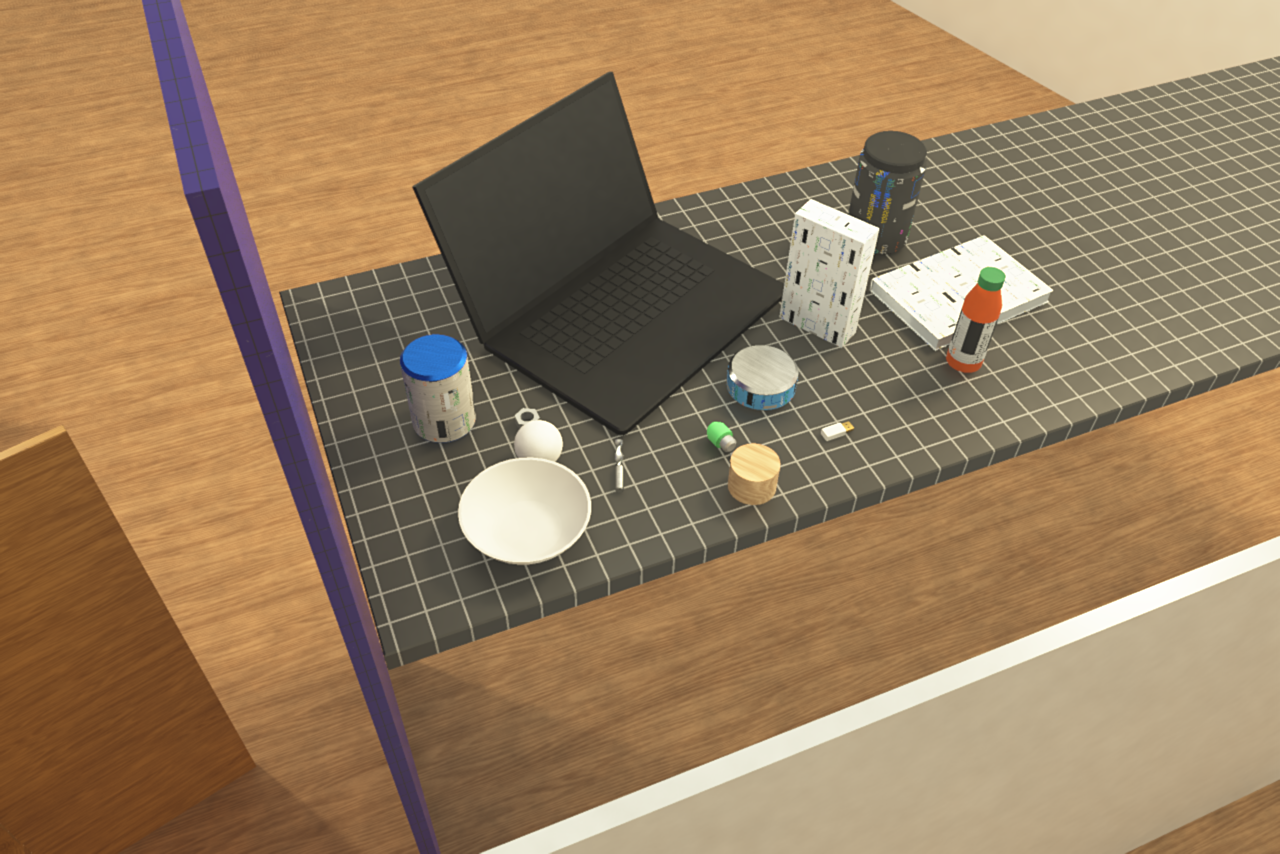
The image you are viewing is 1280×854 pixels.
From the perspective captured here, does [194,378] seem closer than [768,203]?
No

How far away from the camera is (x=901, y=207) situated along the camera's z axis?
1.43 m

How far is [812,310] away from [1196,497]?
1497 millimetres

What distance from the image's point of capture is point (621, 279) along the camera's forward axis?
1428 millimetres

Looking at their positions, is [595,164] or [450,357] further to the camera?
[595,164]

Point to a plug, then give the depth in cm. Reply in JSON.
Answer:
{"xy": [721, 436], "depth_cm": 122.9}

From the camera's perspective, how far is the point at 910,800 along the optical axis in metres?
1.11

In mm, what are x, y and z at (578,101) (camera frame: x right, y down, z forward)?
(-80, -423, 1383)

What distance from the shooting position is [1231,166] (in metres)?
1.66

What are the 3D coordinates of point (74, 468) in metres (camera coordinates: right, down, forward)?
(-0.689, 0.051, 1.298)

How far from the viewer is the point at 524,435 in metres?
1.19

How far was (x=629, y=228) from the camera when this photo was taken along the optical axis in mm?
1486

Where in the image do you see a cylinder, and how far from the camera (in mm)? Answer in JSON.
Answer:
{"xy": [753, 474], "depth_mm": 1165}

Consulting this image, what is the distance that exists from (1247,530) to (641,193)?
1670 mm

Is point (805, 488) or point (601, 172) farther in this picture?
point (601, 172)

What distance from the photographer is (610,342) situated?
4.410 ft

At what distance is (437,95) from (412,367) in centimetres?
255.9

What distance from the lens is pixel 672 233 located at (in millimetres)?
1498

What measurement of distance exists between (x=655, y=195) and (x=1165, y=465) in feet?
5.09
